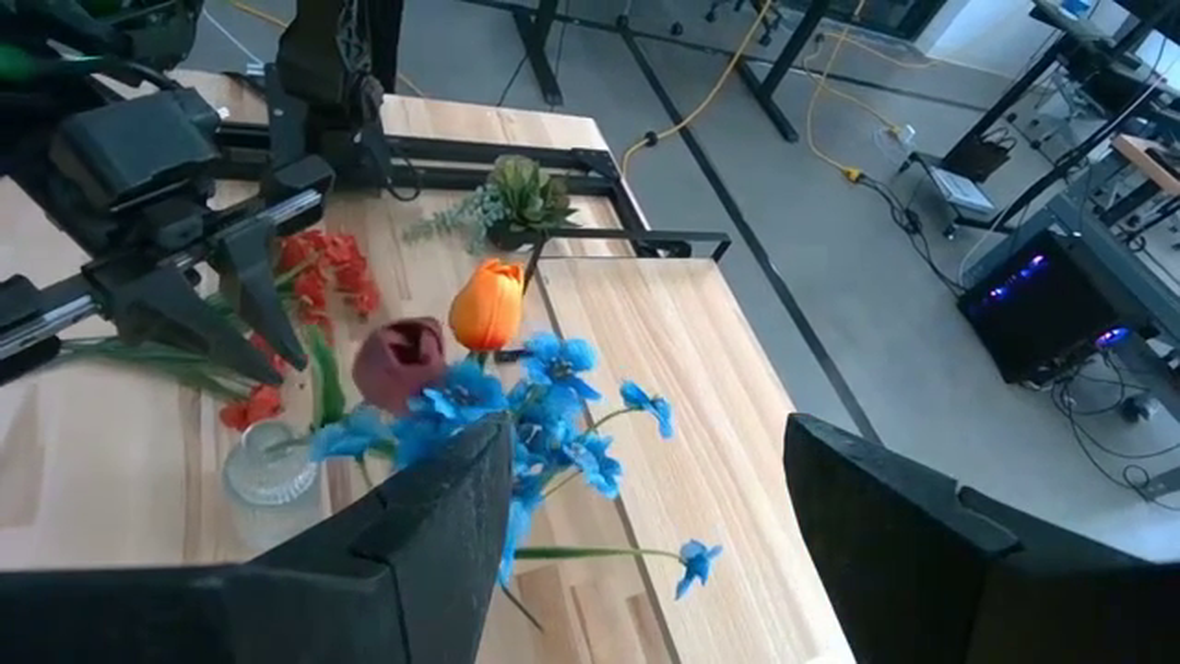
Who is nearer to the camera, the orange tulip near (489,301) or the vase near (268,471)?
the orange tulip
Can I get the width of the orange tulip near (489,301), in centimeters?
3.1 cm
